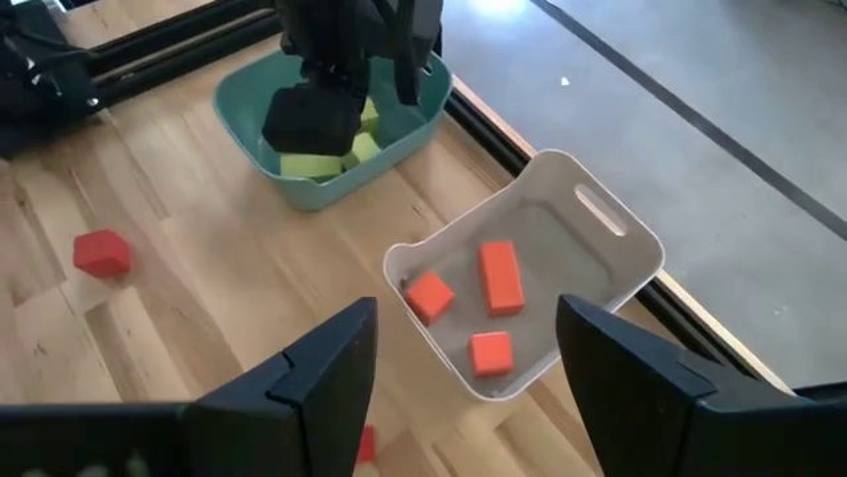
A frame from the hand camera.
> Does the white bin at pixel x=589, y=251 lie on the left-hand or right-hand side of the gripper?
Right
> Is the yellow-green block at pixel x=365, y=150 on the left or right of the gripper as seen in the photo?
Left
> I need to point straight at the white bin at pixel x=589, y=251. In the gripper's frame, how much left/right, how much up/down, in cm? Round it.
Right by 14 centimeters, down by 10 centimeters
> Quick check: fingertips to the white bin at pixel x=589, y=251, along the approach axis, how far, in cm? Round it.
Approx. 29 centimeters
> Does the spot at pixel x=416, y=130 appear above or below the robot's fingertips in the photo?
Above
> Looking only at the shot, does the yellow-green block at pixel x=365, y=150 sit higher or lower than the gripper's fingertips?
Higher
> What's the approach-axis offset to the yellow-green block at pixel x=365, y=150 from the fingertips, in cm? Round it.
Approx. 34 centimeters
